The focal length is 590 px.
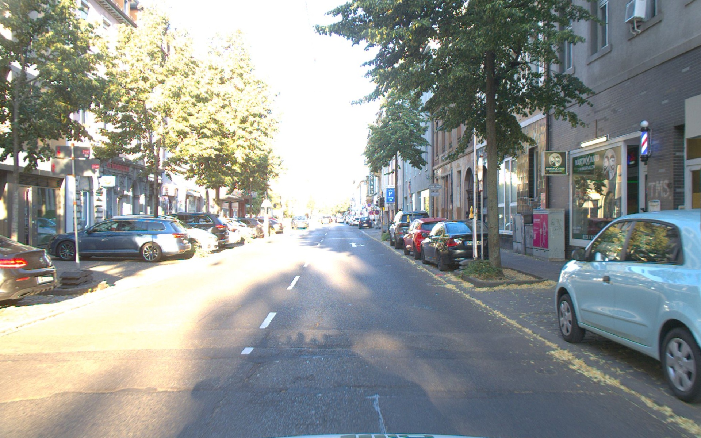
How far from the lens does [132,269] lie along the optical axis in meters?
17.9

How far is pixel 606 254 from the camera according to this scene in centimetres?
680

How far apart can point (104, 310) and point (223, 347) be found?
176 inches

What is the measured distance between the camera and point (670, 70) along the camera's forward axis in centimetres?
1253

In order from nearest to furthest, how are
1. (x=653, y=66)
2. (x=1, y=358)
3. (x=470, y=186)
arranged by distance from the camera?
(x=1, y=358) → (x=653, y=66) → (x=470, y=186)

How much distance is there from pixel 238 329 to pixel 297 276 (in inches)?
289

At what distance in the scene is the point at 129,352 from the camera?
680 cm

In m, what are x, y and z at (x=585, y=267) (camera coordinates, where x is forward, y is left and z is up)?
(7.04, -2.73, -0.59)

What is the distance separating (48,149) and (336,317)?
8685 millimetres

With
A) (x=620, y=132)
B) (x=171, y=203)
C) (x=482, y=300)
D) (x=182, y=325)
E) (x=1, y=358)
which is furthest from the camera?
(x=171, y=203)

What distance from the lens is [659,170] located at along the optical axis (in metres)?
13.0

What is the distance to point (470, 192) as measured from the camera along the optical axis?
31.8 meters

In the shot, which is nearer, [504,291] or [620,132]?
[504,291]

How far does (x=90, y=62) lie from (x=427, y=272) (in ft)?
33.4

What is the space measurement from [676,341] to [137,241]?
18.3 metres

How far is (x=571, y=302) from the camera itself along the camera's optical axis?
24.5 feet

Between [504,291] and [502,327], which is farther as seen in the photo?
[504,291]

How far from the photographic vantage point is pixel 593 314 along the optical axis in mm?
6768

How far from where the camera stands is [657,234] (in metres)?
5.76

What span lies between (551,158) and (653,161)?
4.76 metres

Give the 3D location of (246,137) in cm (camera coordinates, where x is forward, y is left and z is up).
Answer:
(3287, 609, 414)

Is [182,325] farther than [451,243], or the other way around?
[451,243]

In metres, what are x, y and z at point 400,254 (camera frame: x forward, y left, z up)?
(24.60, -1.84, -1.58)
